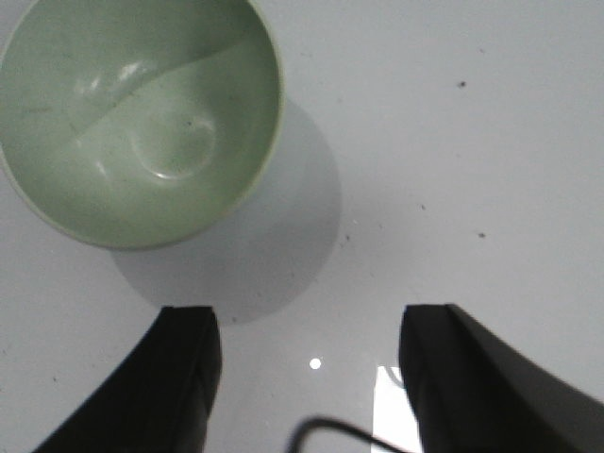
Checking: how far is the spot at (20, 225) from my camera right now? I'd estimate 26.6 cm.
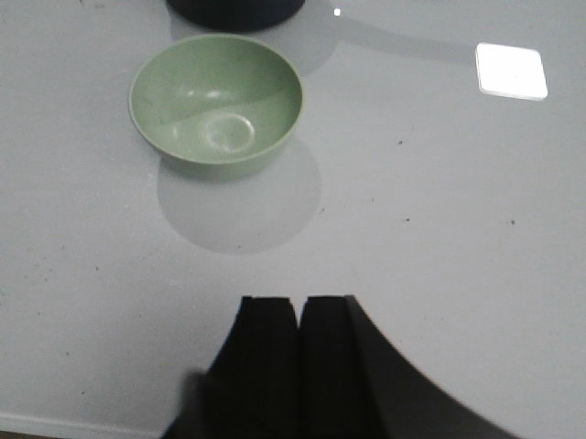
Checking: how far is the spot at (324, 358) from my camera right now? I'd estimate 8.9 cm.
